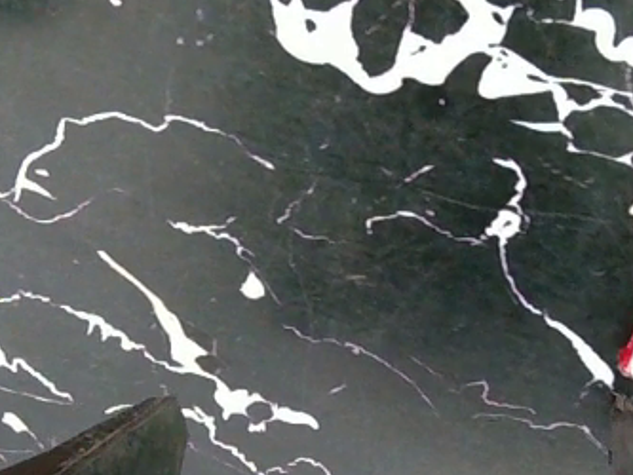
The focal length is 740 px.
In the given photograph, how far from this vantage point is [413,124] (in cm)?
14.2

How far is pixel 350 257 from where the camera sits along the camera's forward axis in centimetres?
15.6

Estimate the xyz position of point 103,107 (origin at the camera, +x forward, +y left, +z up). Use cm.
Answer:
(16.7, 4.5, 2.7)

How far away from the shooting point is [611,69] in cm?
12.6

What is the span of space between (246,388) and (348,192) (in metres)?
0.06

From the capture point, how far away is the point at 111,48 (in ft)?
0.53

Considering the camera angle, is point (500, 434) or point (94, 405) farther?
point (94, 405)

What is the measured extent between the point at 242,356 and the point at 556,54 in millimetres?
95

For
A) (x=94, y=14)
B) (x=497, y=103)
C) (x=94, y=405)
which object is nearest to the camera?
(x=497, y=103)

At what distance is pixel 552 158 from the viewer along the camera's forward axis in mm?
134

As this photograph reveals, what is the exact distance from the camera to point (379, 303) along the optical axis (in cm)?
15.6

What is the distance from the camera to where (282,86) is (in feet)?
0.49

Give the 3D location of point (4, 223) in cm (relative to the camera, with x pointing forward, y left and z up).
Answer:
(18.8, 7.4, 0.3)

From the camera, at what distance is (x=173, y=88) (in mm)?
160

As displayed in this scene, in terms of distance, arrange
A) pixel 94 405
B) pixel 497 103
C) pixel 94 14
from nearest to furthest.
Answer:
1. pixel 497 103
2. pixel 94 14
3. pixel 94 405

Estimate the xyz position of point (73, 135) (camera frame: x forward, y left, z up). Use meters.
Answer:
(0.173, 0.053, 0.022)

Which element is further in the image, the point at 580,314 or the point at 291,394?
the point at 291,394

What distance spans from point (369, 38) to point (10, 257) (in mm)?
107

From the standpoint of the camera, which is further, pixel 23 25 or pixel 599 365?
pixel 23 25

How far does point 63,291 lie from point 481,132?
11.0 centimetres

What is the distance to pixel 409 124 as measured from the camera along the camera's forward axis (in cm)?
14.3

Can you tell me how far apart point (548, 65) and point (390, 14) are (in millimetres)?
30
